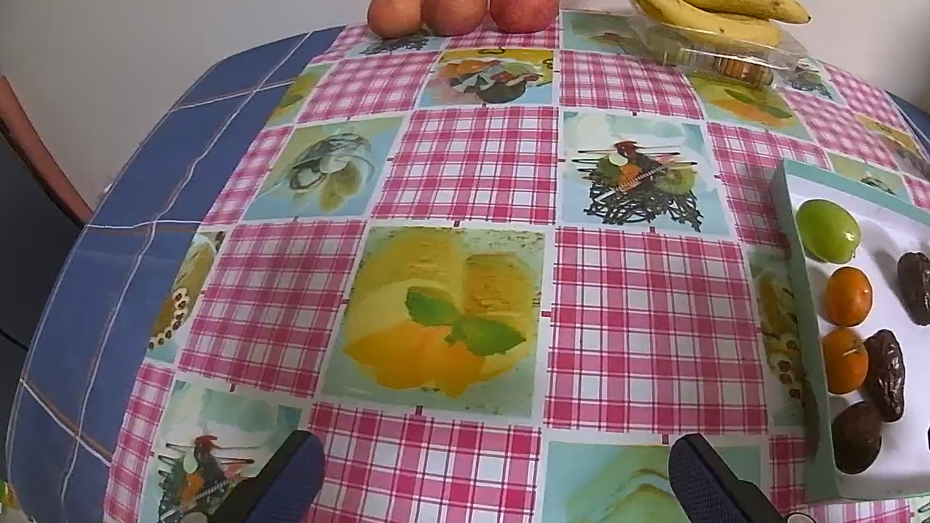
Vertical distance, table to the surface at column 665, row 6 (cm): 7.3
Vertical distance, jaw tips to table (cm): 6.8
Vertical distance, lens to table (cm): 19.9
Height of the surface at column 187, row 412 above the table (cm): 0.0
